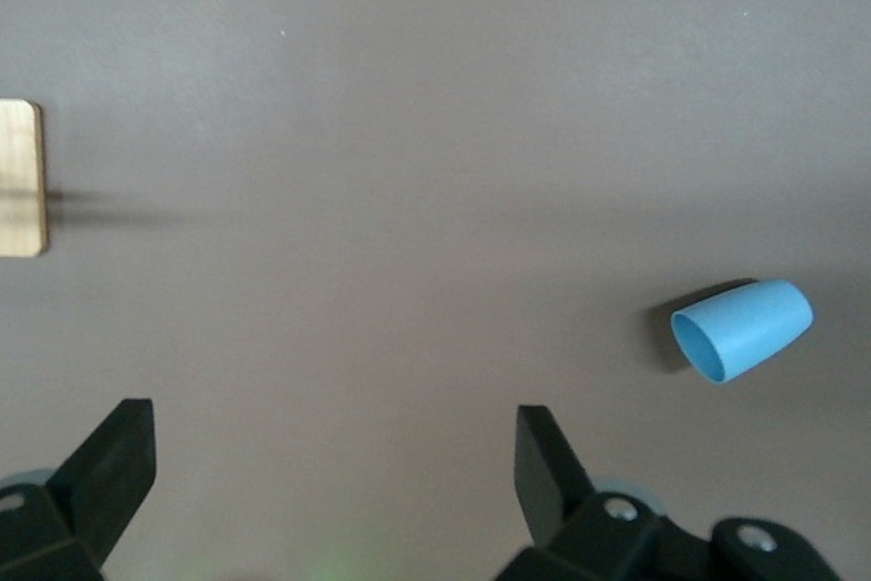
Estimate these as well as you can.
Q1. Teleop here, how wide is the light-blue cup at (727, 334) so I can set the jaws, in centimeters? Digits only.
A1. 6.9

